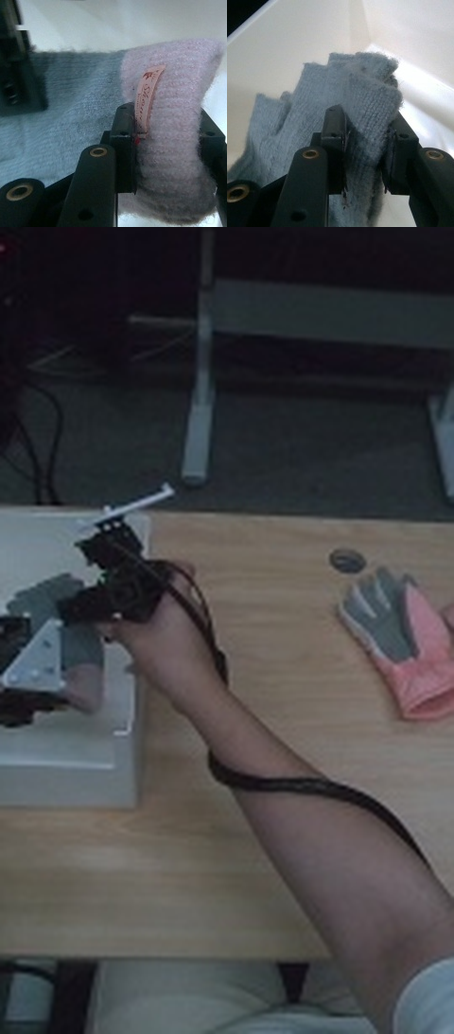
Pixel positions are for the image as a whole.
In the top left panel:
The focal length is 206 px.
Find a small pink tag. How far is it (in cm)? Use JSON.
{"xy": [149, 97], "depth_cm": 9.0}
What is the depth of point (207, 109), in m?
0.21
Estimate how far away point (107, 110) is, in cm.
10.1
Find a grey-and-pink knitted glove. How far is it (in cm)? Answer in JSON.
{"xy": [94, 123], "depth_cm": 10.0}
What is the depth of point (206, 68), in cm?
9.2
